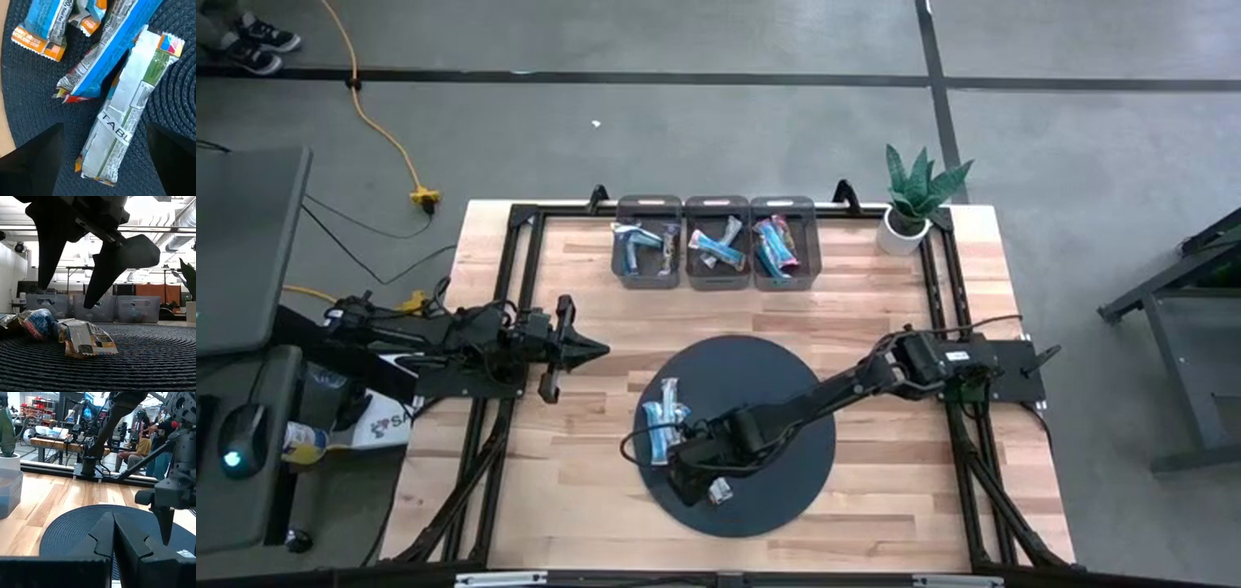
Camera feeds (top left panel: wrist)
Q1. How much space is there between your fingertips and the blue bar at (116,46), in centimetres? Use a full sentence.
A1. The blue bar at (116,46) sits 5.4 cm from the gripper's fingertips.

